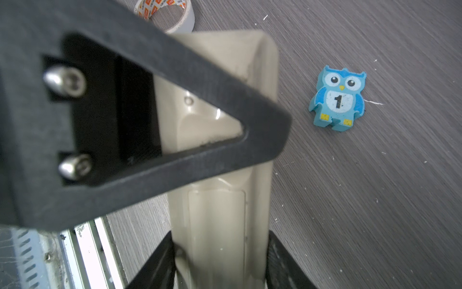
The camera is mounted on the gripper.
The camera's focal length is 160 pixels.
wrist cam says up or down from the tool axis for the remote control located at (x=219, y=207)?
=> Up
